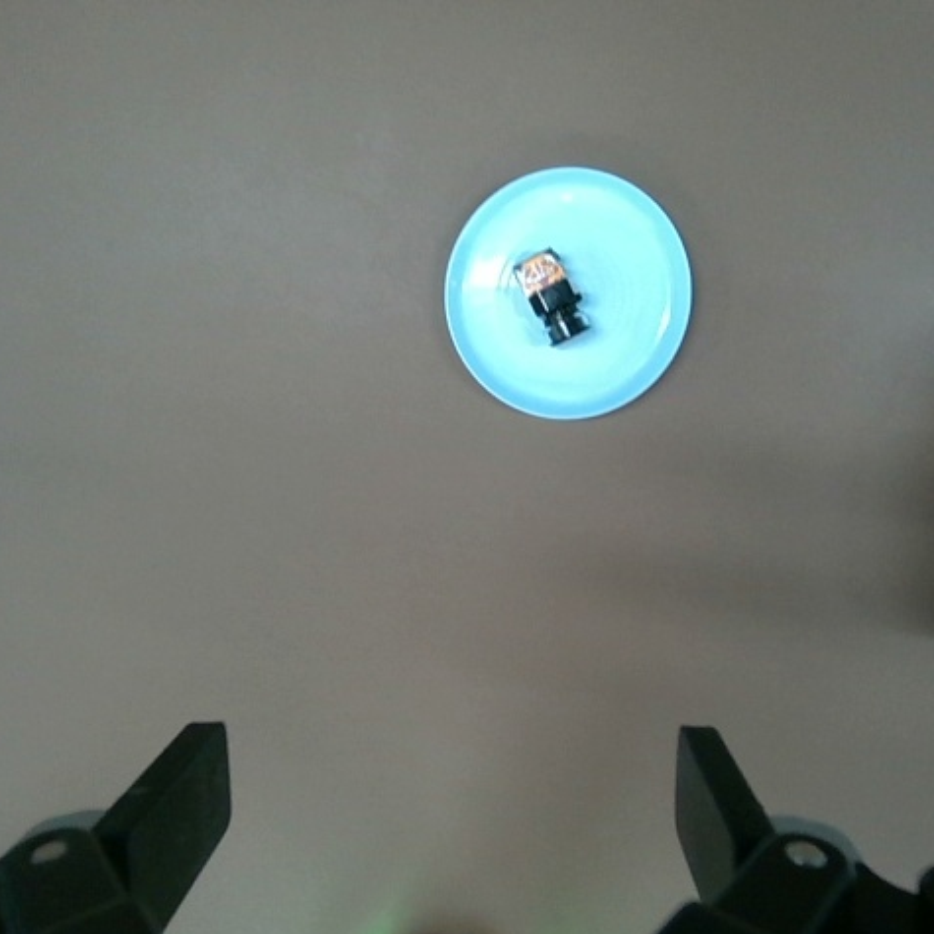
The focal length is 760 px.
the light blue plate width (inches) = 7.3
